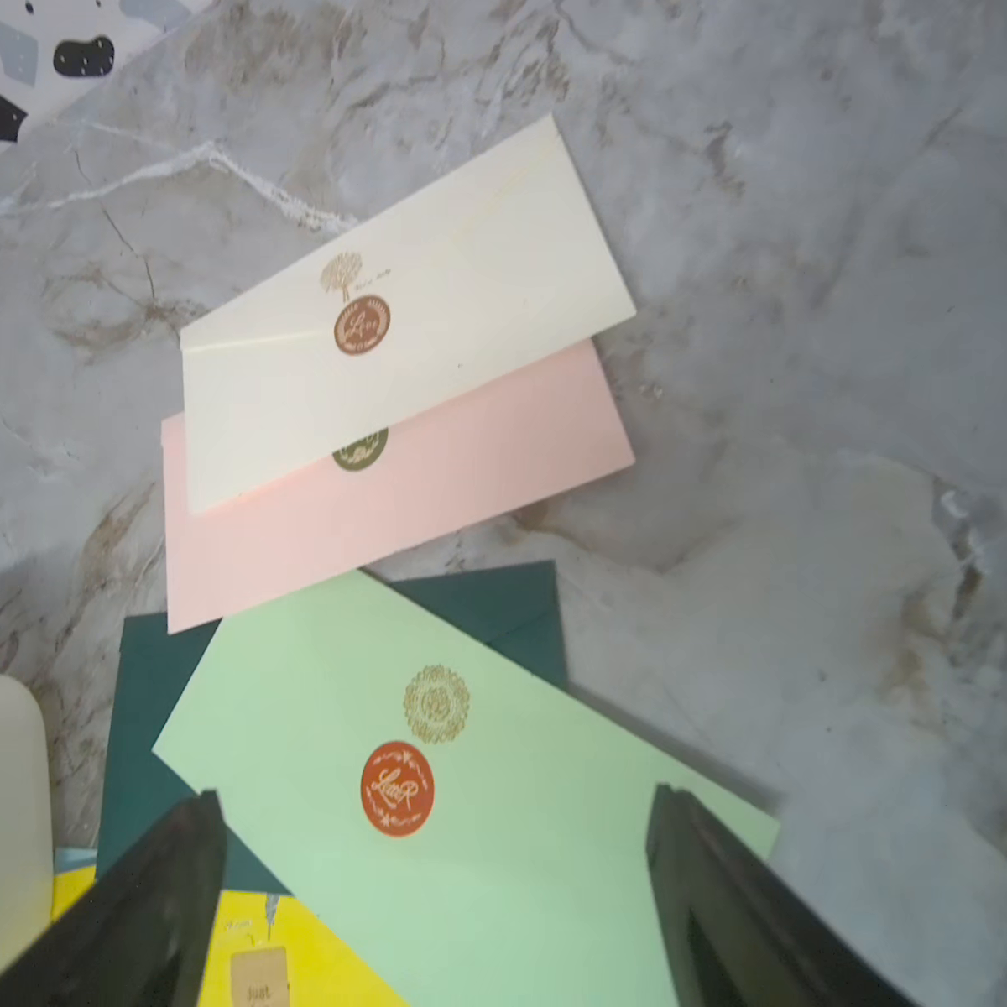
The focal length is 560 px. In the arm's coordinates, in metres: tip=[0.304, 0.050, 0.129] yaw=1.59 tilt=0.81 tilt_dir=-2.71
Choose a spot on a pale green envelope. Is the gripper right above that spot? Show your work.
Pale green envelope: pixel (501, 907)
Where the gripper would land: (567, 739)
Offset right in the image ≈ -0.025 m
Offset up in the image ≈ -0.053 m
Image right, in the arm's axes = (cos(yaw), sin(yaw)) = (cos(1.59), sin(1.59)) = (-0.019, 1.000)
Image up, in the arm's axes = (-sin(yaw), cos(yaw)) = (-1.000, -0.019)
Move = offset right × image right + offset up × image up = -0.025 × (-0.019, 1.000) + (-0.053) × (-1.000, -0.019) = (0.053, -0.024) m
Target = tip + move = (0.304, 0.050) + (0.053, -0.024) = (0.357, 0.026) m
Distance to move = √(0.053² + (-0.024)²) = 0.058 m
Lined up (within 0.02 m)? 0.058 ≥ 0.02, so no
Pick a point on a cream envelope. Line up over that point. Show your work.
Cream envelope: pixel (478, 278)
Where the gripper would land: (567, 739)
Offset right in the image ≈ -0.030 m
Offset up in the image ≈ 0.178 m
Image right, in the arm's axes = (cos(yaw), sin(yaw)) = (cos(1.59), sin(1.59)) = (-0.019, 1.000)
Image up, in the arm's axes = (-sin(yaw), cos(yaw)) = (-1.000, -0.019)
Move = offset right × image right + offset up × image up = -0.030 × (-0.019, 1.000) + 0.178 × (-1.000, -0.019) = (-0.177, -0.033) m
Target = tip + move = (0.304, 0.050) + (-0.177, -0.033) = (0.127, 0.017) m
Distance to move = √((-0.177)² + (-0.033)²) = 0.180 m
Lined up already (within 0.02 m)? 0.180 ≥ 0.02, so no
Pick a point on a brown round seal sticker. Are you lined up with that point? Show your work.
Brown round seal sticker: pixel (394, 781)
Where the gripper would land: (567, 739)
Offset right in the image ≈ -0.066 m
Offset up in the image ≈ -0.018 m
Image right, in the arm's axes = (cos(yaw), sin(yaw)) = (cos(1.59), sin(1.59)) = (-0.019, 1.000)
Image up, in the arm's axes = (-sin(yaw), cos(yaw)) = (-1.000, -0.019)
Move = offset right × image right + offset up × image up = -0.066 × (-0.019, 1.000) + (-0.018) × (-1.000, -0.019) = (0.019, -0.066) m
Target = tip + move = (0.304, 0.050) + (0.019, -0.066) = (0.323, -0.016) m
Distance to move = √(0.019² + (-0.066)²) = 0.069 m
Lined up (within 0.02 m)? 0.069 ≥ 0.02, so no
